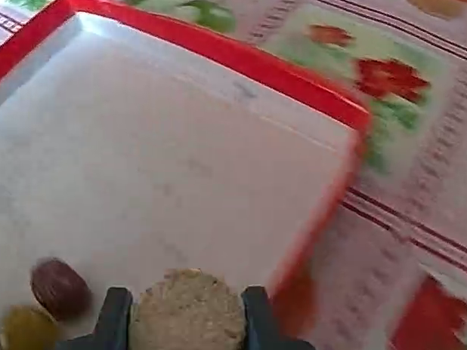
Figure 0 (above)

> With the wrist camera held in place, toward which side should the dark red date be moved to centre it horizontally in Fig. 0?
right
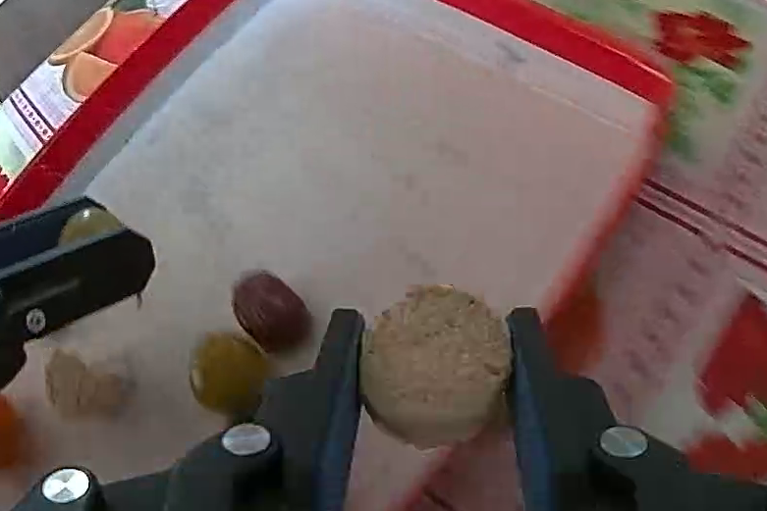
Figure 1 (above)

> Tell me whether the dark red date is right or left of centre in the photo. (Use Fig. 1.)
left
